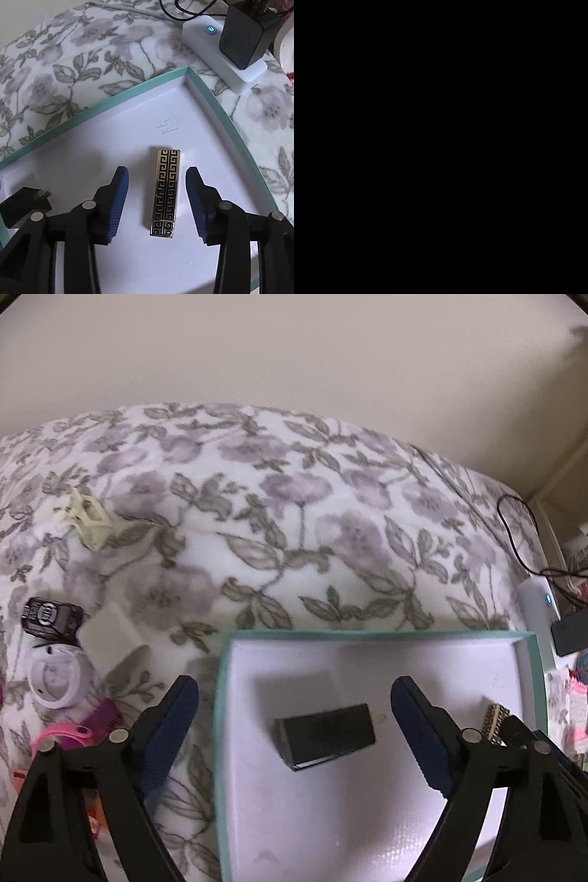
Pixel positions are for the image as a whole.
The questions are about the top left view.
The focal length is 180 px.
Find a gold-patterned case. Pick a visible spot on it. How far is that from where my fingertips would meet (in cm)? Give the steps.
Where the fingertips would meet: at (156, 173), depth: about 12.9 cm
Gold-patterned case: at (165, 193), depth: about 14.7 cm
Ahead = object depth - fingertip depth = 14.7 - 12.9 = 1.8 cm
Right of the fingertips: about 0.8 cm
Down from the fingertips: about 2.3 cm
Distance = sqrt(ahead^2 + right^2 + down^2) = sqrt(1.8^2 + 0.8^2 + 2.3^2) = 3.0 cm
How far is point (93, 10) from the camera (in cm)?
28.5
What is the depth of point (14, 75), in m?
0.248
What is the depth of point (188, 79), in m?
0.190
